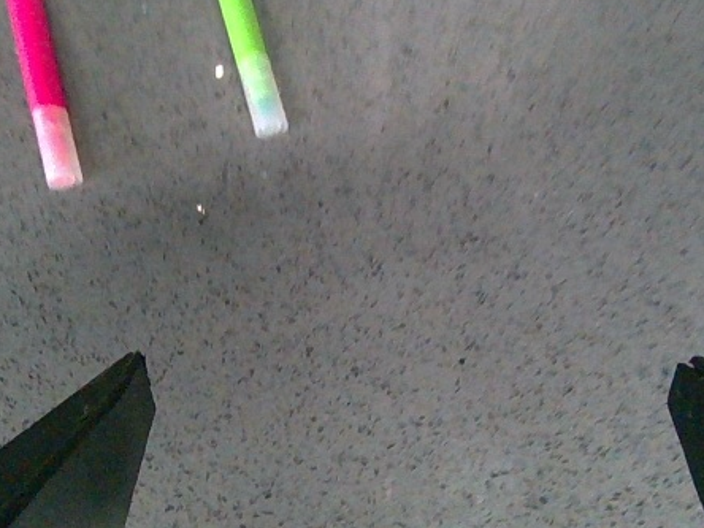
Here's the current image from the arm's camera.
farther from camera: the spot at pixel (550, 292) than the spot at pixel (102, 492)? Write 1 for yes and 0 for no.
1
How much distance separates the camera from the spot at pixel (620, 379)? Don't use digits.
twenty-seven centimetres
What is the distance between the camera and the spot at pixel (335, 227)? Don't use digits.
twenty-eight centimetres
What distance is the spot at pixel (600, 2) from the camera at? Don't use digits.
thirty centimetres
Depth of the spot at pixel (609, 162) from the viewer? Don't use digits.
twenty-nine centimetres
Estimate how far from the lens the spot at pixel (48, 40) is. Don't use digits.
thirty centimetres
